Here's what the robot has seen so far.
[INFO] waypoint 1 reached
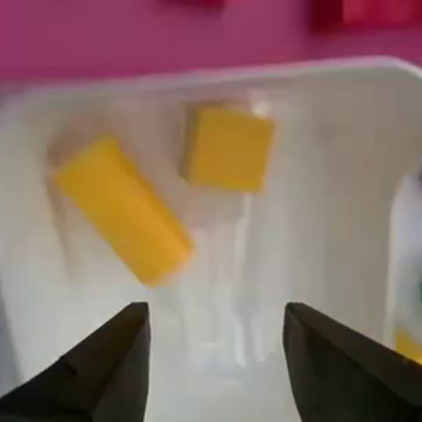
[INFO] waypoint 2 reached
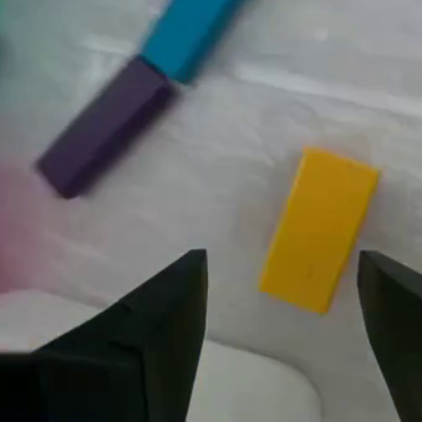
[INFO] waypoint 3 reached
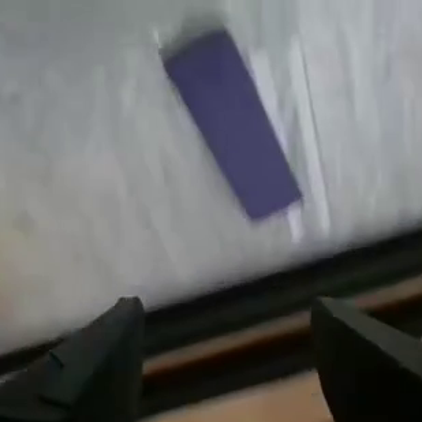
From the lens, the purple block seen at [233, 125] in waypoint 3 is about 16.9 cm away.
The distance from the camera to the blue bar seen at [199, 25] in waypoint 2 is 17.8 cm.
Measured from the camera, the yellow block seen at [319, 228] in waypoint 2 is 15.9 cm away.
